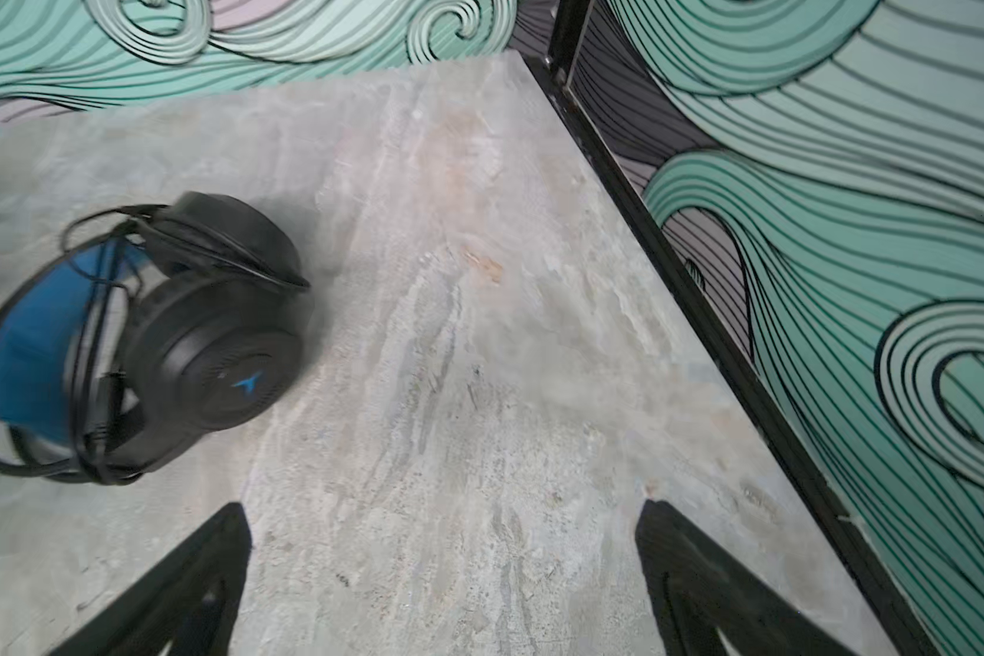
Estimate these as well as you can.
Q: The black headphones near (205, 362): how far in front of the fingers, along the direction the hand points?
A: Approximately 12.2 centimetres.
Q: My fingers vs the black headphones near (205, 362): how far apart, left to right?
A: 13.0 centimetres left.
